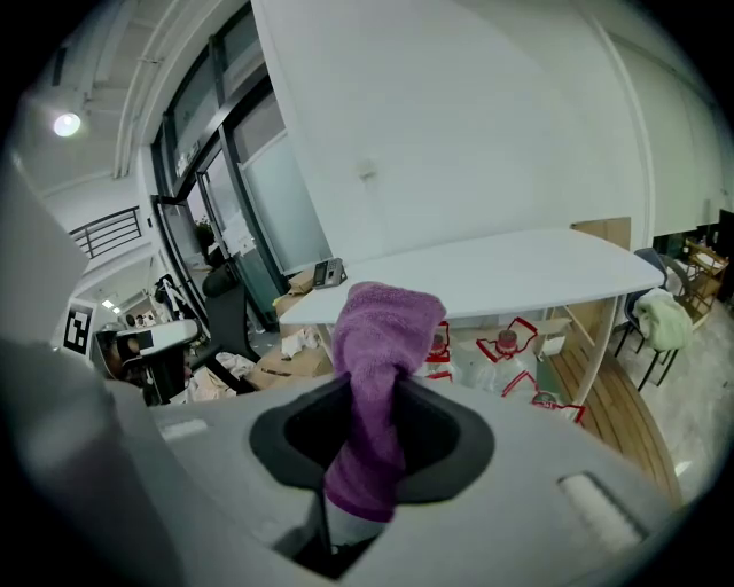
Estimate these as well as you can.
[request] Estimate how far from the lens the spot at pixel (x=251, y=310) is. No need to be exact.
[reply] around 223 cm
[request] Distance of the spot at pixel (x=468, y=172) from the lens? No need to be exact.
[reply] around 68 cm
[request] Is the spot at pixel (x=445, y=362) farther from the camera than the spot at pixel (x=336, y=390), or is it the other way around?
[reply] the spot at pixel (x=445, y=362)
[request] How far is the spot at pixel (x=254, y=327) from me, looking through this camera? No need to be exact.
[reply] around 242 cm
